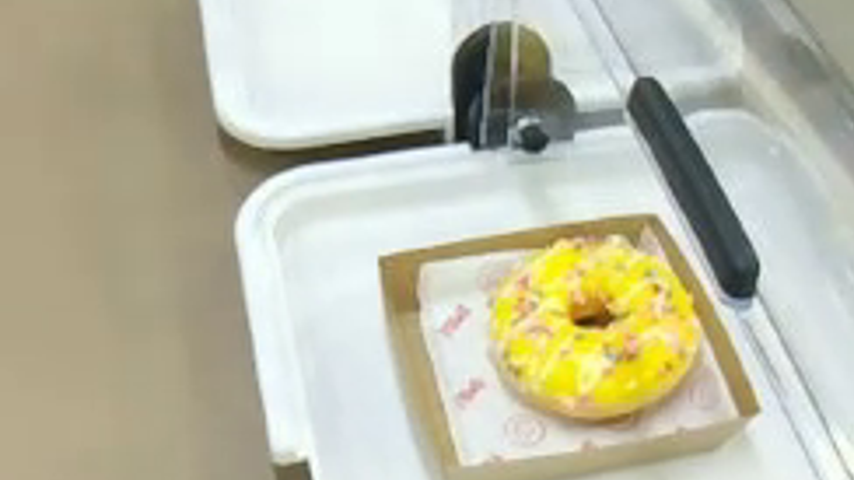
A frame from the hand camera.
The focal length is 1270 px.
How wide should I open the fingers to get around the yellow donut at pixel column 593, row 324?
I'd estimate 3.7in.
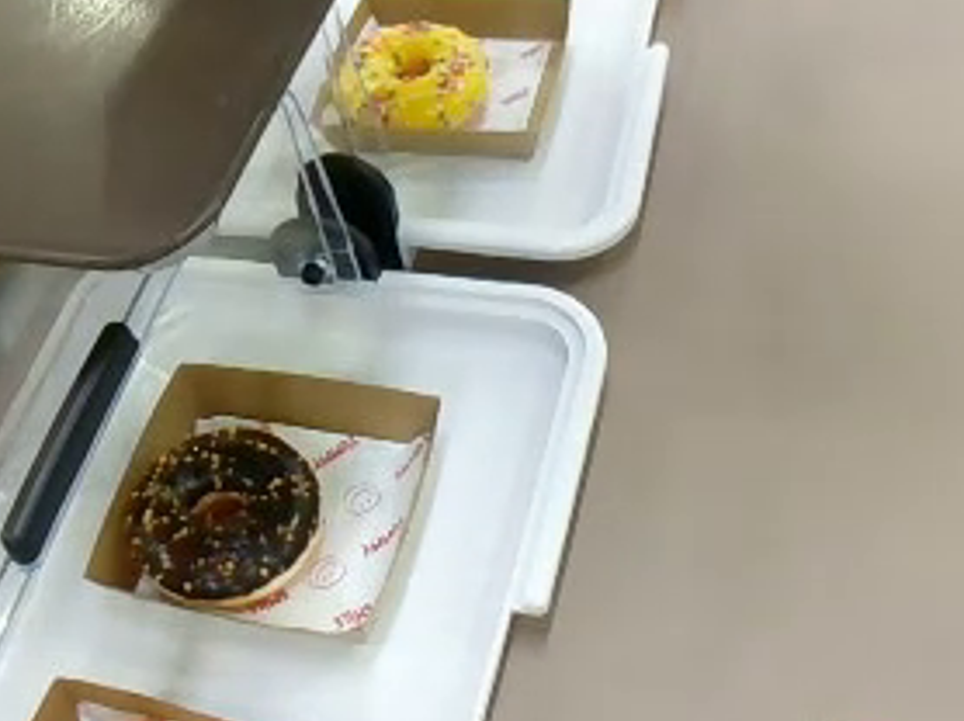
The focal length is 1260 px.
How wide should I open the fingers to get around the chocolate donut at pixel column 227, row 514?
I'd estimate 3.6in.
